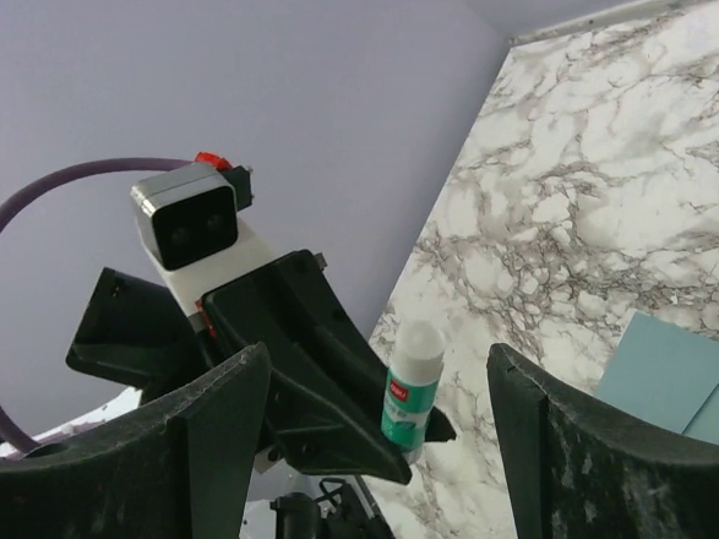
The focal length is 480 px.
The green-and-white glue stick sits 19 millimetres from the gripper's fingertips.
